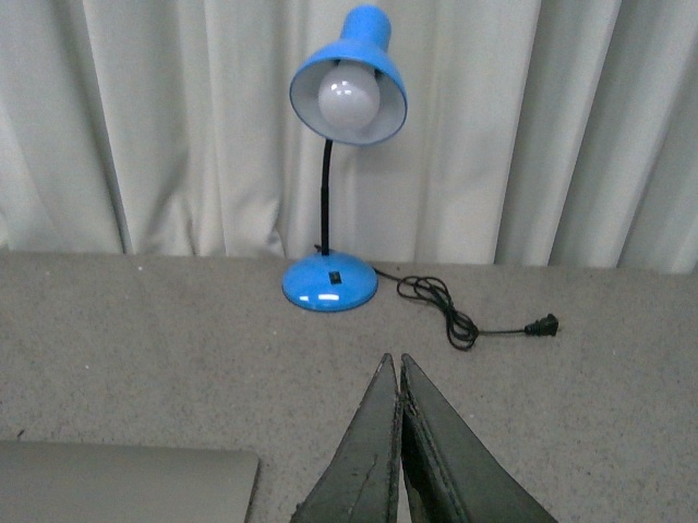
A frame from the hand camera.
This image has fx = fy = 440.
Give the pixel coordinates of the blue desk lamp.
(333, 278)
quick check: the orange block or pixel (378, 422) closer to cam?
I can't answer that: there isn't an orange block in the photo.
